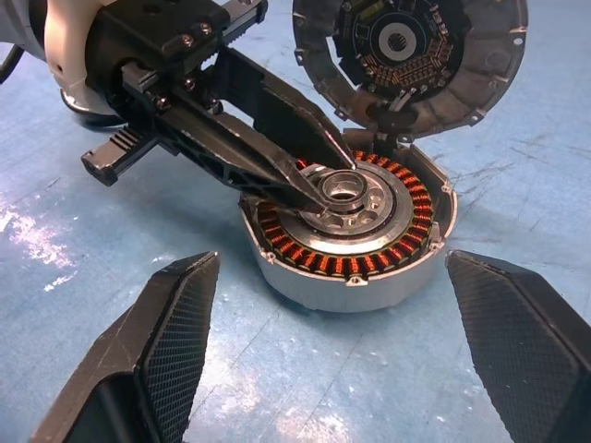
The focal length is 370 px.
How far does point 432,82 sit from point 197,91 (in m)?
0.103

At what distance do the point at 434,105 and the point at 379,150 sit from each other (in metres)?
0.037

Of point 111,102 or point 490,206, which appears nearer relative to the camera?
point 111,102

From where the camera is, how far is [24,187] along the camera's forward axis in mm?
229

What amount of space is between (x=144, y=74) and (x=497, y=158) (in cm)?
19.4

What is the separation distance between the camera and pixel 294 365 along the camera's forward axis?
0.489 feet

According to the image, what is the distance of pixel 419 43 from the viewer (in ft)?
0.485

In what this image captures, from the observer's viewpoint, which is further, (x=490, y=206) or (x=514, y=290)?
(x=490, y=206)

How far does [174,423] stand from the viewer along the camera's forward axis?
72 mm

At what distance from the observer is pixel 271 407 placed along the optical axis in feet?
0.458

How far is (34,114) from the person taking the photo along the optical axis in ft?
0.930

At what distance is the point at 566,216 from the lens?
0.184 m

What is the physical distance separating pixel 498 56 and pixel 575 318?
10.6 cm

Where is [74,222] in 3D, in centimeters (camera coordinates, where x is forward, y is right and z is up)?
(20.8, -12.4, -0.1)

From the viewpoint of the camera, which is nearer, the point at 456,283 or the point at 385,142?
the point at 456,283

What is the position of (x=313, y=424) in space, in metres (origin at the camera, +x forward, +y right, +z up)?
(0.135, 0.008, -0.076)

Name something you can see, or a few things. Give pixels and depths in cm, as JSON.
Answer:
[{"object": "motor housing", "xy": [355, 242], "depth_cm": 15.2}, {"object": "lid", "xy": [411, 55], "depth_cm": 15.3}]

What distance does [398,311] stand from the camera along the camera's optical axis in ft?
0.528
